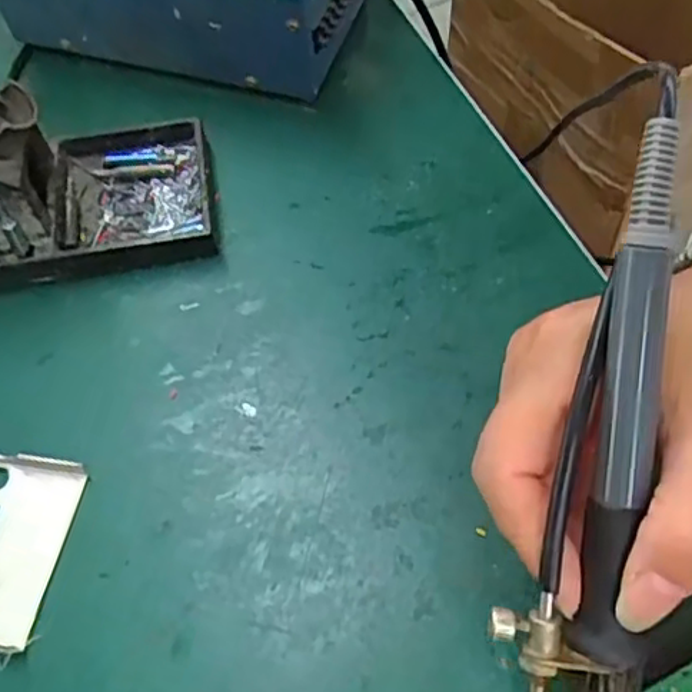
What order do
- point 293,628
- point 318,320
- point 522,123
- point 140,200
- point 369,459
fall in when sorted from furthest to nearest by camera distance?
point 522,123 → point 140,200 → point 318,320 → point 369,459 → point 293,628

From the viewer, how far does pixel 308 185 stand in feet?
1.311

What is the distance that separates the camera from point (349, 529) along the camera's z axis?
12.09 inches

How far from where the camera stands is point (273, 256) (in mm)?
374

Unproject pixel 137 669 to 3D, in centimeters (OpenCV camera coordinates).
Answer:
(-7.2, 11.2, 29.1)

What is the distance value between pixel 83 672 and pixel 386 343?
6.55 inches

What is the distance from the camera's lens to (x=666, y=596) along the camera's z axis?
0.635 feet

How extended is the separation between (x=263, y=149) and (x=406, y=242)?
3.83 inches

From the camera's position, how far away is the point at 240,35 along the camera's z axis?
0.400m

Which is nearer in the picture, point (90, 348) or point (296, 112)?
point (90, 348)

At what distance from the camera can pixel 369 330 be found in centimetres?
35.1

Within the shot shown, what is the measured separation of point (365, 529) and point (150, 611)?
0.082 m

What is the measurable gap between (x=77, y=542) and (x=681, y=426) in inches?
8.80

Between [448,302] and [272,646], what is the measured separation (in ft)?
0.521

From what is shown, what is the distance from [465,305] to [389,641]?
144 millimetres

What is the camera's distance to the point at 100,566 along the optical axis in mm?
309

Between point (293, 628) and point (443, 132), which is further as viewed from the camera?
point (443, 132)

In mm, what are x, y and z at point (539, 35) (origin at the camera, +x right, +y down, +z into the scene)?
(187, -301, 752)

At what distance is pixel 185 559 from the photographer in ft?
1.014

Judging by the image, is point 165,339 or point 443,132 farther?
point 443,132

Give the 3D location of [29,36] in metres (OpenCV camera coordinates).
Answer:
(-0.181, -0.178, 0.458)

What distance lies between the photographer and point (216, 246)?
0.383 meters

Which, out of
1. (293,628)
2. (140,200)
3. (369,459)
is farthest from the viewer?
(140,200)
